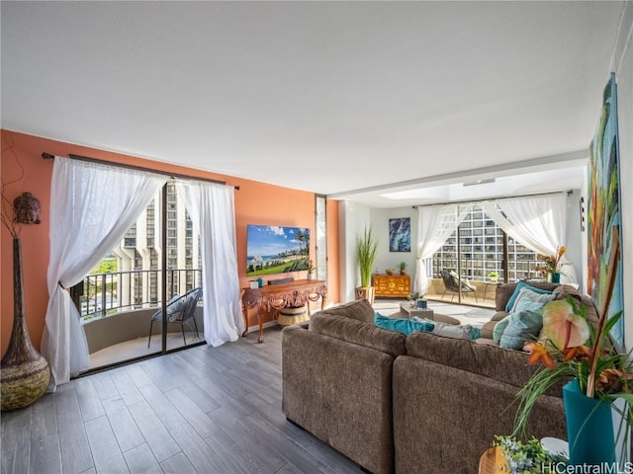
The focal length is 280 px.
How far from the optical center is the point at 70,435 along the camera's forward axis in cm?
203

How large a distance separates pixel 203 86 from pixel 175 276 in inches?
149

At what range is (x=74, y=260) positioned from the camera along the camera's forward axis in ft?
9.11

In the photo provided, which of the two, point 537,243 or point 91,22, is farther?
point 537,243

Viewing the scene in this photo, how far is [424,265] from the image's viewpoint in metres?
6.75

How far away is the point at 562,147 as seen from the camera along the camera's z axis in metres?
3.08

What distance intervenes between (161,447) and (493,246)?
21.2 feet

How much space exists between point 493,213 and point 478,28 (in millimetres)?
5198

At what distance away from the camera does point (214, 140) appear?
9.11 feet

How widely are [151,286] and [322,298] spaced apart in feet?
9.48

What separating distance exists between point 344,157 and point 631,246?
260 centimetres

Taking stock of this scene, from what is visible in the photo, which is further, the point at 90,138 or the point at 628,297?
the point at 90,138

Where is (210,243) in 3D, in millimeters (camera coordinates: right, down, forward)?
(-1465, 89, 3801)

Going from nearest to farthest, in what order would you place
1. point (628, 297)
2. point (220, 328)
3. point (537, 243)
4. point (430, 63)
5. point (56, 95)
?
1. point (628, 297)
2. point (430, 63)
3. point (56, 95)
4. point (220, 328)
5. point (537, 243)

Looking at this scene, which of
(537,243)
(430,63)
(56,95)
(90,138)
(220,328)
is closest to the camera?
(430,63)

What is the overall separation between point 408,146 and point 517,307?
210 centimetres

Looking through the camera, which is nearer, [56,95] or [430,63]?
[430,63]

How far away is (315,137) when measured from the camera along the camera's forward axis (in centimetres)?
272

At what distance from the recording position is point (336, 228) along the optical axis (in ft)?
20.5

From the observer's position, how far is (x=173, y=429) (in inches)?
82.7

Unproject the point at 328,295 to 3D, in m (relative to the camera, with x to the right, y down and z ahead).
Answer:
(0.27, 1.28, 6.00)

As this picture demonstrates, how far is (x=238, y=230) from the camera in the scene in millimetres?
4277

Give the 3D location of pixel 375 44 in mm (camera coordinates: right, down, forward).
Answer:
(311, -1017, 1458)
